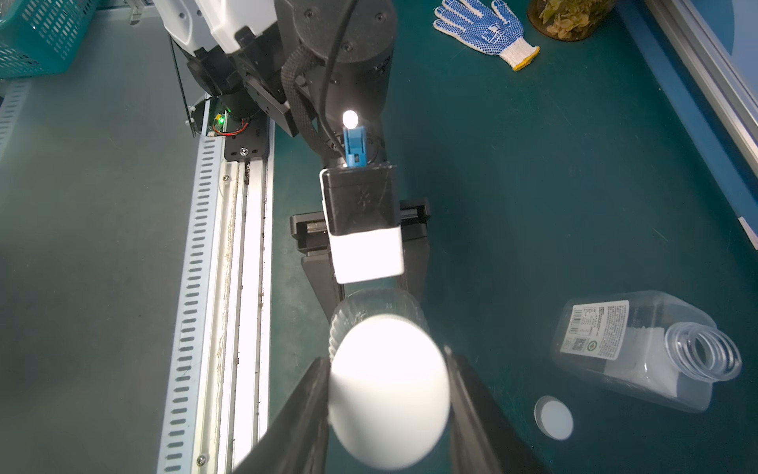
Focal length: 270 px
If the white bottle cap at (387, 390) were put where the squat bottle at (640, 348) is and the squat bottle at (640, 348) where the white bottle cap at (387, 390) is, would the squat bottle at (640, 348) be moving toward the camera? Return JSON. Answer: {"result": "yes"}
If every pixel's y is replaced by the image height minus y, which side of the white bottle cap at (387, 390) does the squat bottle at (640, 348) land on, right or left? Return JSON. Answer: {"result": "right"}
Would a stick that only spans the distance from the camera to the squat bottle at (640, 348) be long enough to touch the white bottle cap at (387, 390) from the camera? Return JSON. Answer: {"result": "yes"}
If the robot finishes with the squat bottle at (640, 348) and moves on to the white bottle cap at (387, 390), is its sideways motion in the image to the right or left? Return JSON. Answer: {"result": "left"}
